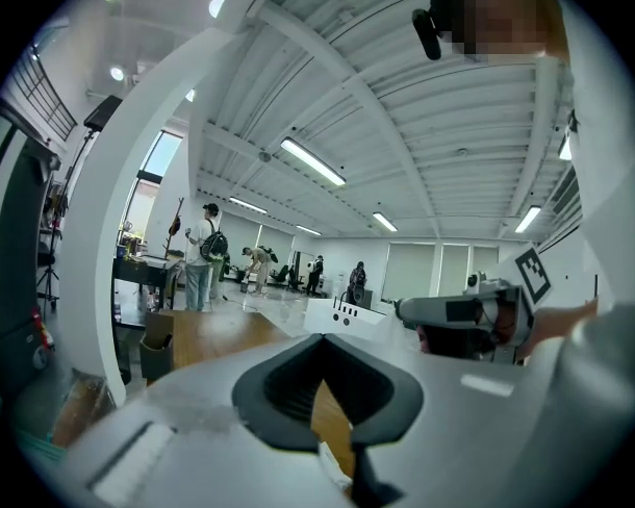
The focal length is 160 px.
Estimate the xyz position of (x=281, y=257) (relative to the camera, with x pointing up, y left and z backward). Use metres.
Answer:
(-0.110, 1.071, -4.609)

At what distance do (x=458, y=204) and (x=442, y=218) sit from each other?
0.640 meters

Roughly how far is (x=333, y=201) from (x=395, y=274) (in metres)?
2.815

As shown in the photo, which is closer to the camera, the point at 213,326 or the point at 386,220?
the point at 213,326

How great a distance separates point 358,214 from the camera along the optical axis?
3997mm

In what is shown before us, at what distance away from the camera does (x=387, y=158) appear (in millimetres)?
1970

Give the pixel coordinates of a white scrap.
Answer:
(334,478)

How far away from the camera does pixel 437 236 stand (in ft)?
12.079

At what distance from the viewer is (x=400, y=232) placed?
4321 mm

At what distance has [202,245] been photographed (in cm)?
177.5

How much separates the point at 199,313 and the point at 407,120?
2477mm

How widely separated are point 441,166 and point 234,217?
199.12 inches

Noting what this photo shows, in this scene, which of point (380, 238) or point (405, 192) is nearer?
point (405, 192)

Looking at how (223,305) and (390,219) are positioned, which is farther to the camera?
(390,219)

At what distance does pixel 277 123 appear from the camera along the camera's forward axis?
1.711m

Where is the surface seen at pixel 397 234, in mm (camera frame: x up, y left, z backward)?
(579, -2389, -4404)

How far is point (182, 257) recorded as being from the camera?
2384mm

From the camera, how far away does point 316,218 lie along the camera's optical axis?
489.1 centimetres
